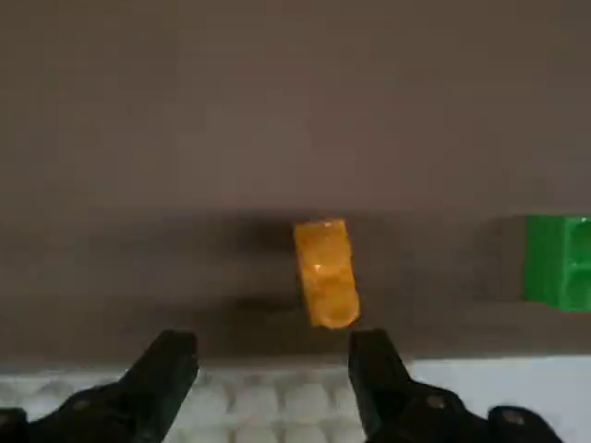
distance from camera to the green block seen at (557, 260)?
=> 0.237 m
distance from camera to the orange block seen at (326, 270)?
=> 0.203 m
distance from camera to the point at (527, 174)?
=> 0.261 m
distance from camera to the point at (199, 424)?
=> 0.226 m
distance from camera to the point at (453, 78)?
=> 0.251 m
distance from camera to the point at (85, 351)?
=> 0.246 m
